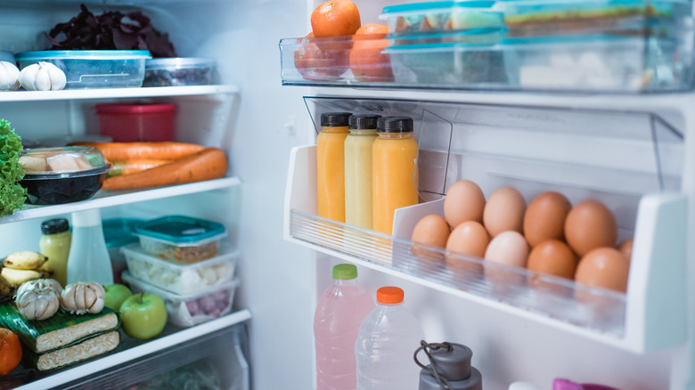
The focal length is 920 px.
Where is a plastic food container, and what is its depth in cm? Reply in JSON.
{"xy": [94, 66], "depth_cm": 114.9}
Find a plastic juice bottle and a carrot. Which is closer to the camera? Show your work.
Plastic juice bottle: pixel (393, 170), depth: about 94.1 cm
Carrot: pixel (144, 150), depth: about 124.4 cm
Comparison: 94.1 < 124.4
Closer: plastic juice bottle
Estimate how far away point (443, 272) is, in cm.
87.7
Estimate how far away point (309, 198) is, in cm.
105.1
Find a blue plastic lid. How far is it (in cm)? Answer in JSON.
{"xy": [84, 55], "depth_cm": 113.7}
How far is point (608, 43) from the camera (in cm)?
75.5
